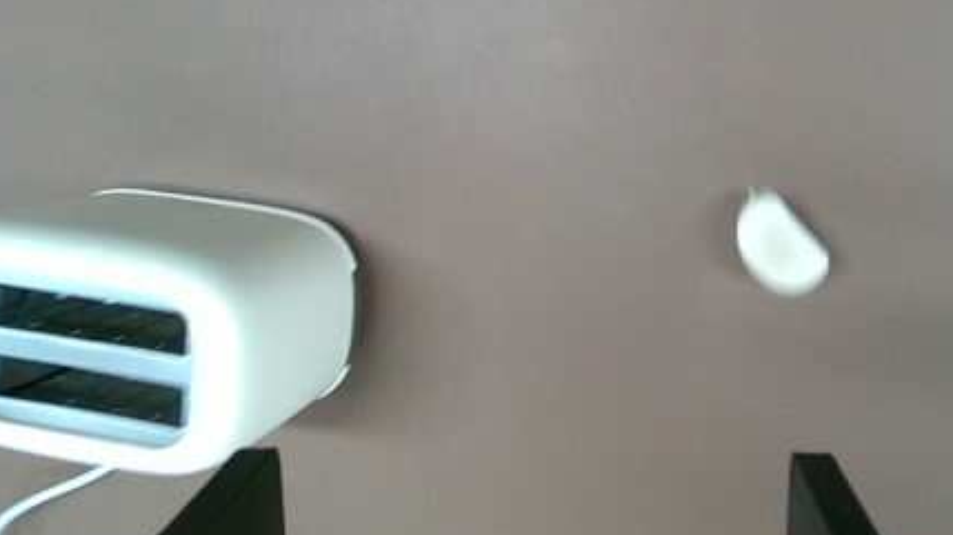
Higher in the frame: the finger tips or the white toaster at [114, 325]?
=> the white toaster at [114, 325]
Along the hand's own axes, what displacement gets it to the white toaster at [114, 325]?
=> left 26.7 cm, down 5.3 cm and forward 33.0 cm
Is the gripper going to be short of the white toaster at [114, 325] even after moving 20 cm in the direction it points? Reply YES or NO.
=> YES
